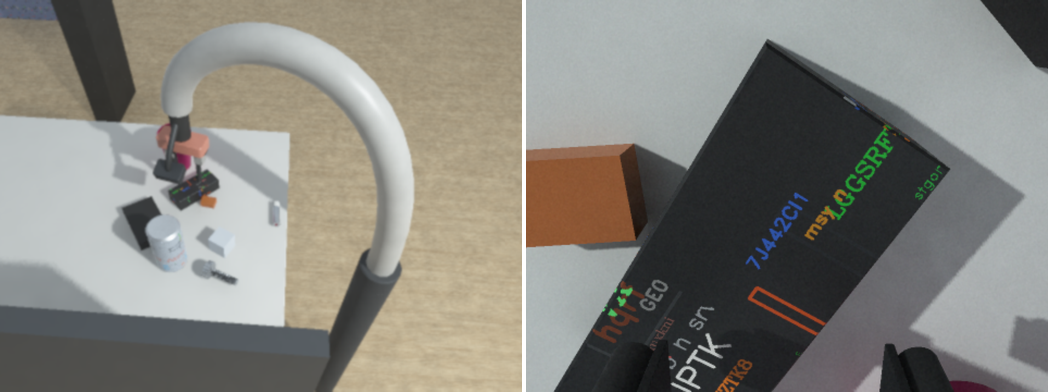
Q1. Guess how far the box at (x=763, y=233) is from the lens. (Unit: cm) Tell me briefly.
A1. About 10.6cm.

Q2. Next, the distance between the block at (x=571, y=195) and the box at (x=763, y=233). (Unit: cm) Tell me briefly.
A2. About 5.7cm, straight-line.

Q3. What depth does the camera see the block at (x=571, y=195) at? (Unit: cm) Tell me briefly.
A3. Maybe 12.3cm.

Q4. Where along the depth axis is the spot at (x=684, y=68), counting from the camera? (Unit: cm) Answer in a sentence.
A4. The depth is 12.5cm.

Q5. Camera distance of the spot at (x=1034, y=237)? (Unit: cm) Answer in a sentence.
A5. It's about 14.7cm away.

